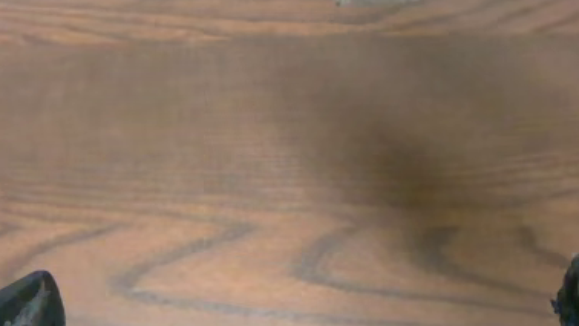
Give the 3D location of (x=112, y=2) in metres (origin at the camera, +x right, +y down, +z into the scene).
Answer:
(-0.178, -0.162, 0.493)

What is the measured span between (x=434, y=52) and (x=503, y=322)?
23.3 centimetres

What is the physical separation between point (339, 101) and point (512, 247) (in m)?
0.182

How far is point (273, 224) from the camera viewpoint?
0.400 meters

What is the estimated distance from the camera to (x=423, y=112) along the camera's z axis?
1.398ft

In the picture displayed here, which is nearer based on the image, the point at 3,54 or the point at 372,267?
the point at 372,267

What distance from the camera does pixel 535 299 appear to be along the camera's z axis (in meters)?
0.366

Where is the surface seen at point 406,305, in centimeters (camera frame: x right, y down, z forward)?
(8.7, 10.5, 37.1)

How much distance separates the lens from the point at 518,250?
380 mm

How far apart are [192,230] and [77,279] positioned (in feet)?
0.313

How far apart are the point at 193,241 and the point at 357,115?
17.2 centimetres

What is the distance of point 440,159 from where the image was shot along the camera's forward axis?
16.14 inches

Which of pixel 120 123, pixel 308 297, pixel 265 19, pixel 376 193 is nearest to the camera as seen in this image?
pixel 308 297

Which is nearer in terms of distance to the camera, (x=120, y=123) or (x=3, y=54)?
(x=120, y=123)

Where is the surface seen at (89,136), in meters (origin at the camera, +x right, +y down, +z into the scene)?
(-0.176, -0.023, 0.439)

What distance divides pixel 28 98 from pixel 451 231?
390 millimetres

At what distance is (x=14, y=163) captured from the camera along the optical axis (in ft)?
1.426

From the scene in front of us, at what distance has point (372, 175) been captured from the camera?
0.409m

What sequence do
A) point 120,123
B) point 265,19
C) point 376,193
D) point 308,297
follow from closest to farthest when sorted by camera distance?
point 308,297
point 376,193
point 120,123
point 265,19

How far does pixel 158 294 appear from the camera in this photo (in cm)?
38.6

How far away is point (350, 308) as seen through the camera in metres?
0.373

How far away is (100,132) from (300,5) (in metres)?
0.222

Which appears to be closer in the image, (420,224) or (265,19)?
(420,224)
